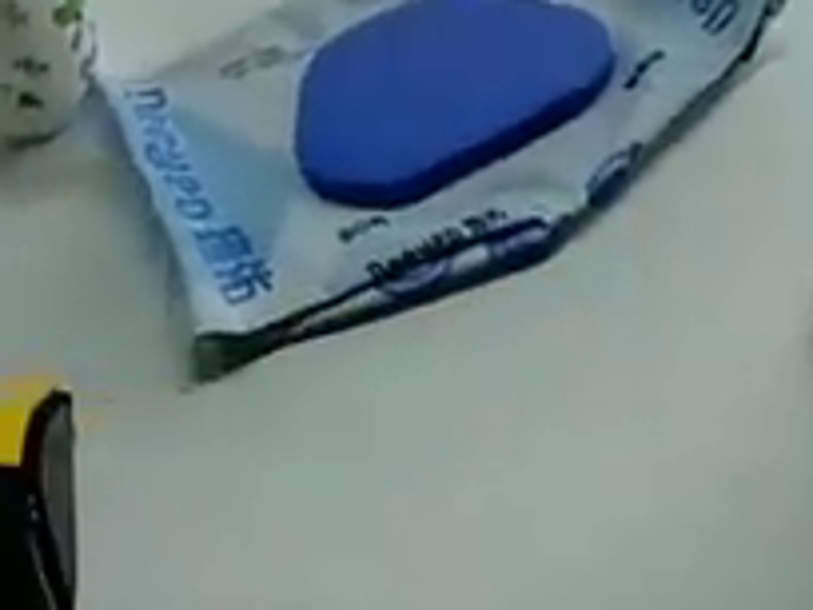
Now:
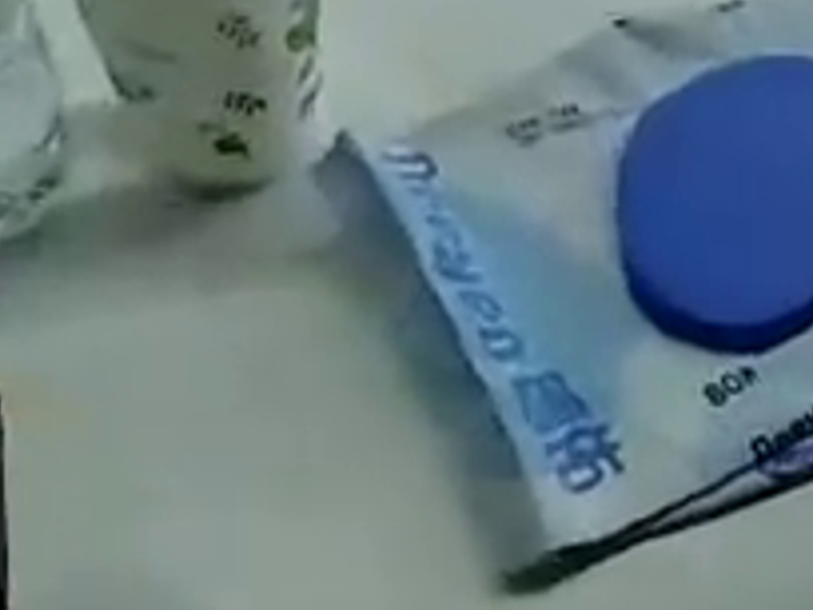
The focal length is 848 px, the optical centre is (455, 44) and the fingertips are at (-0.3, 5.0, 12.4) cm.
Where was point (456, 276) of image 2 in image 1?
[165, 165]
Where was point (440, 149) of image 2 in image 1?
[172, 86]
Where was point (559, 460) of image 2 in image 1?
[223, 282]
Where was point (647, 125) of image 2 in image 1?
[326, 53]
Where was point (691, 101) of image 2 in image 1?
[365, 32]
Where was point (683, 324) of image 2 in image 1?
[333, 189]
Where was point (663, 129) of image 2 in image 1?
[338, 55]
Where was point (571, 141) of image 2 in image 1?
[272, 73]
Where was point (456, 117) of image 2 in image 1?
[185, 64]
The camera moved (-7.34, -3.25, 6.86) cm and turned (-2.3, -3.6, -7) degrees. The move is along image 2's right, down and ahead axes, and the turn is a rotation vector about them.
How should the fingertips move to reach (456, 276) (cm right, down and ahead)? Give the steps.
Same point in image 1: (165, 165)
Lens distortion: too large to triangulate
Depth ≈ 17.5 cm
Right of the camera = (x - centre x) · depth / focal length = (456 - 455) · 17.5 / 848 = 0.0 cm
Down from the camera = (y - centre y) · depth / focal length = (276 - 44) · 17.5 / 848 = 4.8 cm
Offset = (right, down, depth) - fingertips = (0.0, 4.8, 17.5) - (-0.3, 5.0, 12.4) = (0.3, -0.2, 5.1) cm
Is that point where the fingertips would close? no
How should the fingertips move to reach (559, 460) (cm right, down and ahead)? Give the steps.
Same point in image 1: (223, 282)
Lens distortion: too large to triangulate
Depth ≈ 14.7 cm
Right of the camera ≈ 2.0 cm
Down from the camera ≈ 7.9 cm
Offset = (right, down, depth) - fingertips = (2.0, 7.9, 14.7) - (-0.3, 5.0, 12.4) = (2.3, 2.9, 2.3) cm
Is that point where the fingertips would close? no
